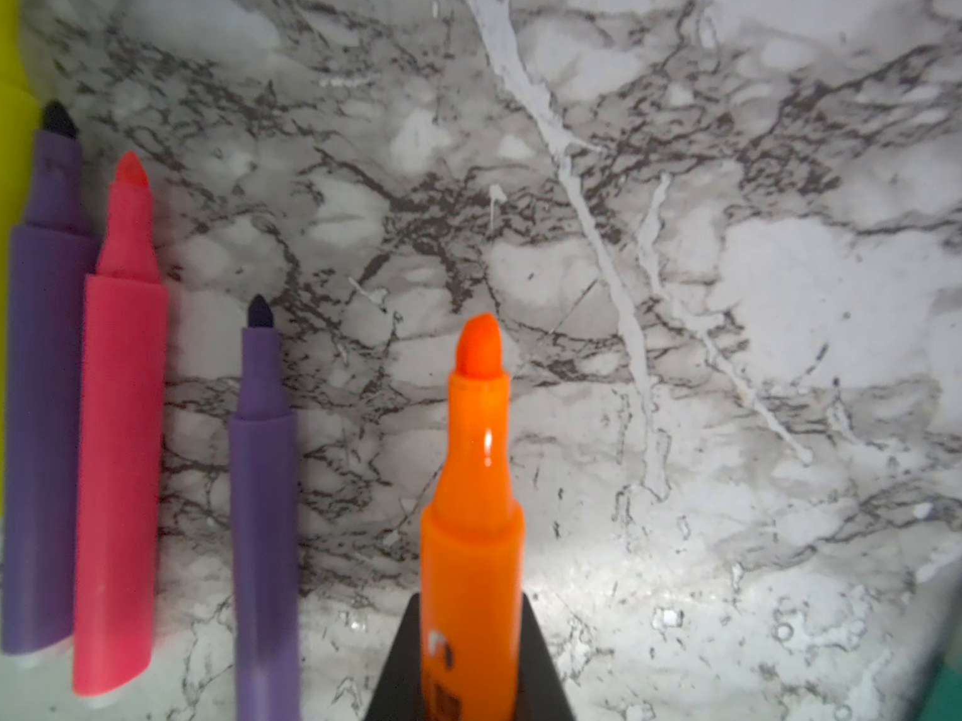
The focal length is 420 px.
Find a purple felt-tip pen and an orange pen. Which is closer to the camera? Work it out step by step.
Purple felt-tip pen: at (265, 422), depth ~ 9.6 cm
Orange pen: at (471, 548), depth ~ 5.7 cm
Compare the depths: 5.7 < 9.6
Answer: orange pen
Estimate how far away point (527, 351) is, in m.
0.11
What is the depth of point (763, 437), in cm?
11.0
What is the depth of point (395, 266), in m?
0.10
